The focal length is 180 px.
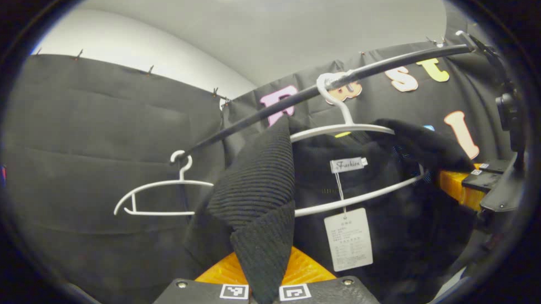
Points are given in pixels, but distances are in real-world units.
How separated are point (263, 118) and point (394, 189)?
0.790 ft

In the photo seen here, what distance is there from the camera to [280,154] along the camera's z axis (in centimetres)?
12.8

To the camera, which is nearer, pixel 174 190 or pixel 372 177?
pixel 372 177

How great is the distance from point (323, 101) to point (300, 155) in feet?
2.949

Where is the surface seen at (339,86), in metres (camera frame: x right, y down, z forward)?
(0.099, -0.106, 0.224)

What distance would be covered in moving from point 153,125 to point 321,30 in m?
2.373

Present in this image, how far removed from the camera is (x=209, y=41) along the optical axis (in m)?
1.965

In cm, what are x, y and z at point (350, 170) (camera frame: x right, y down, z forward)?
(9.7, 2.6, 20.0)

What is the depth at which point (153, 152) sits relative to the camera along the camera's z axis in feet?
2.538

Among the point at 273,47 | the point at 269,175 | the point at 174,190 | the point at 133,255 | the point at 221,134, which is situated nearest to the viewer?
the point at 269,175

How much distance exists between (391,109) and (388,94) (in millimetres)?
110

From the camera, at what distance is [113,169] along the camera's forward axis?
1.834 feet

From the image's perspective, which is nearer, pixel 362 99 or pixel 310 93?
pixel 310 93

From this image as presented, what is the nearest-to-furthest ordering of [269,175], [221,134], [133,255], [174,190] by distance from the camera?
[269,175] → [221,134] → [133,255] → [174,190]

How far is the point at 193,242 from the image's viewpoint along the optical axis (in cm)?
13.3

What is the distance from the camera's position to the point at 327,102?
0.960 metres

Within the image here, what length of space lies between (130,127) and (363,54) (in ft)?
4.902

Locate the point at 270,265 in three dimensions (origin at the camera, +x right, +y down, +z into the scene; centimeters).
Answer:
(0.1, 6.7, 7.5)

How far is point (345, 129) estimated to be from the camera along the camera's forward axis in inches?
8.07

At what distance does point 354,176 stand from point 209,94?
1430 millimetres

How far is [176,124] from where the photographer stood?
0.970 meters

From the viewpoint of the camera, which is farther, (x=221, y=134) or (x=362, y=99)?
(x=362, y=99)

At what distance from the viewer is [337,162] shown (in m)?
0.201
